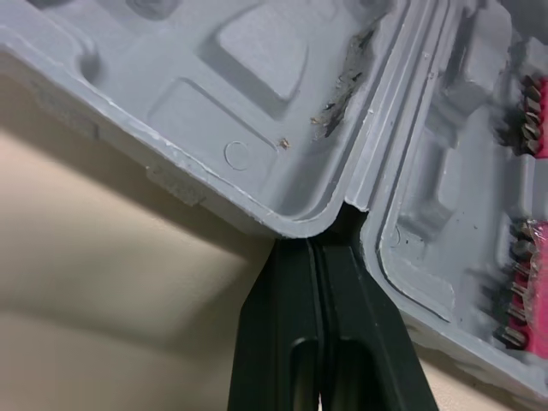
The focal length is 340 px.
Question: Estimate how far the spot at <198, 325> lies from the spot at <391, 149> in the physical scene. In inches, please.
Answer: 2.7

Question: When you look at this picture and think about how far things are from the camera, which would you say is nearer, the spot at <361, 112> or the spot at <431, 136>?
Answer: spot at <361, 112>

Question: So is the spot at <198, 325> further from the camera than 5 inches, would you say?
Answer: no

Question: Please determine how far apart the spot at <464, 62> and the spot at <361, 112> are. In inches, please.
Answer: 2.7

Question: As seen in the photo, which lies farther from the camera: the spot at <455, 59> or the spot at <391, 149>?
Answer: spot at <455, 59>

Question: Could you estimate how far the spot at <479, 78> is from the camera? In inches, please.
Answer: 5.2

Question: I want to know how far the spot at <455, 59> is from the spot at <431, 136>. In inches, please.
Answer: 1.4

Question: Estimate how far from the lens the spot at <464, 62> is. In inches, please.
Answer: 5.2

